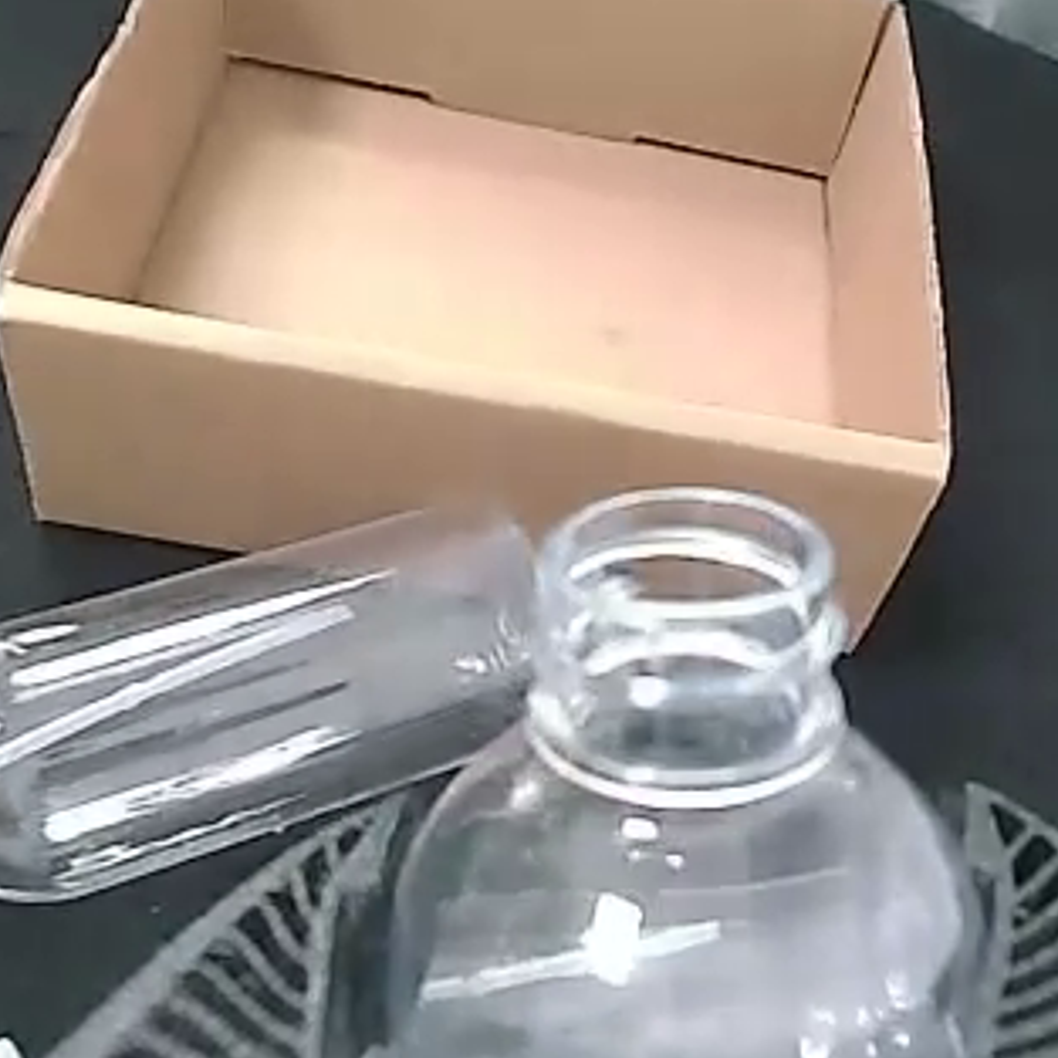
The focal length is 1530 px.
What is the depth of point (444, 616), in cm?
23.5
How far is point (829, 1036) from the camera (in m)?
0.103
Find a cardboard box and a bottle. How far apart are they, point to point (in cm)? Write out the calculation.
Cardboard box: at (441, 194), depth ≈ 33.6 cm
Bottle: at (687, 921), depth ≈ 10.5 cm
Offset across the image ≈ 11.6 cm
Depth offset = 33.6 − 10.5 = 23.1 cm
Distance = √(offset across the image² + depth offset²) = √(11.6² + 23.1²) = 25.8 cm
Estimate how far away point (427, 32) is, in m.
0.343
